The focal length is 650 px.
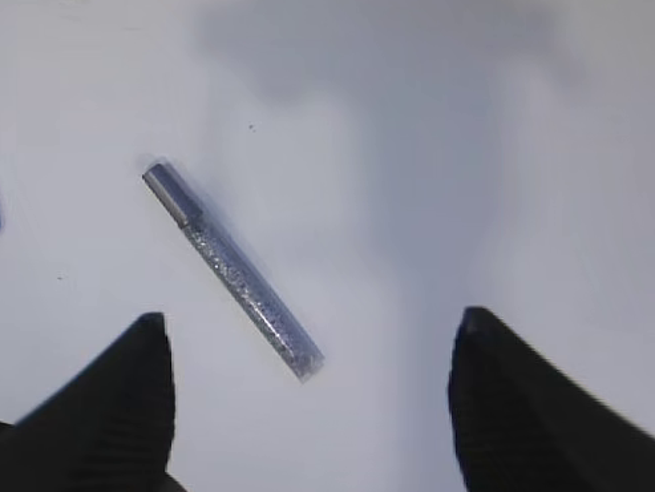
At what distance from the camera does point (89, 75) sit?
0.314 m

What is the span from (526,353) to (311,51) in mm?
242

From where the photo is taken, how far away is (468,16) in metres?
0.312

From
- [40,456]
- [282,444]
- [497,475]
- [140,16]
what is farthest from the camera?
[282,444]

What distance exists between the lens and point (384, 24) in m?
0.312

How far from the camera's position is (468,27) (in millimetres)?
313

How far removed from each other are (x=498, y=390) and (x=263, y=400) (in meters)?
0.259

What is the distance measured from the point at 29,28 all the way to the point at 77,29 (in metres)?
0.023

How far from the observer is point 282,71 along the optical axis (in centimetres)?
31.5

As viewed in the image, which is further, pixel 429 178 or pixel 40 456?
pixel 429 178

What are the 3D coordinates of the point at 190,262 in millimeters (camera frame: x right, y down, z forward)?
(-69, 8, 330)

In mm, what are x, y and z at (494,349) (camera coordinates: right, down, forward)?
(26, 16, 102)

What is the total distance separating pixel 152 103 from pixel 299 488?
0.210 meters

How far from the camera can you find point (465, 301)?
0.335 m

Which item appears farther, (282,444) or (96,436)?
(282,444)

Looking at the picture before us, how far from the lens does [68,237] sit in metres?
0.327

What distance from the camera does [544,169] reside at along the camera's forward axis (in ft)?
1.066

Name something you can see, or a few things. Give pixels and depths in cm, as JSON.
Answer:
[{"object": "silver glue stick", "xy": [234, 271], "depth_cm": 32.0}]
